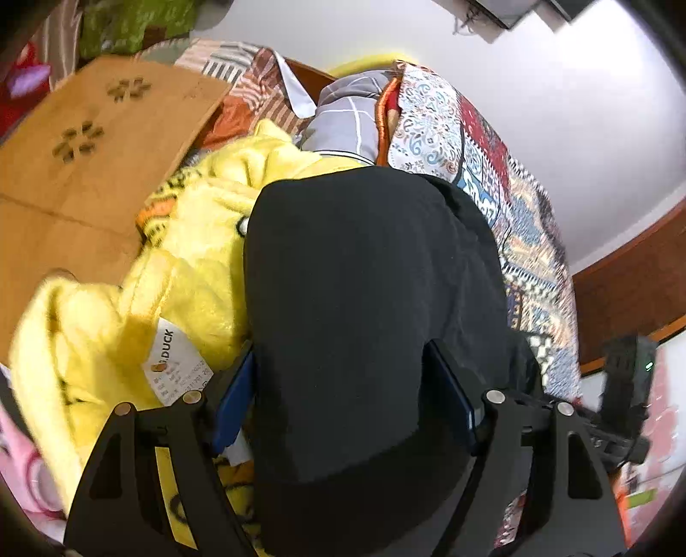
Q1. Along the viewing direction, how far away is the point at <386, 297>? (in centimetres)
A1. That's 11.6 centimetres.

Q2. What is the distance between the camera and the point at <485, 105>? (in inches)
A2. It's about 35.9 inches away.

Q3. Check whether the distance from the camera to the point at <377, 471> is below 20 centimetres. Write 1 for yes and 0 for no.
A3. 1

